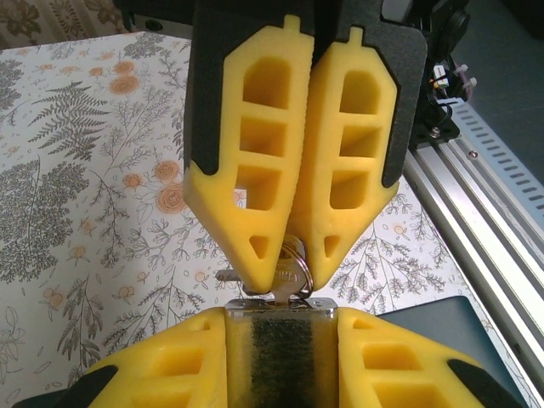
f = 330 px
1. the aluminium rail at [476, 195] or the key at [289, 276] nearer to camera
key
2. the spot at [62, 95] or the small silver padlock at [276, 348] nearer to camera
small silver padlock at [276, 348]
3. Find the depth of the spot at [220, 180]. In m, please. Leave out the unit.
0.076
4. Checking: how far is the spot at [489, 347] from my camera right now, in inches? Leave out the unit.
10.8
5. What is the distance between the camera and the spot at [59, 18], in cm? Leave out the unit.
54.1
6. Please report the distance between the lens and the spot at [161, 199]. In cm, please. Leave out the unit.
35.6
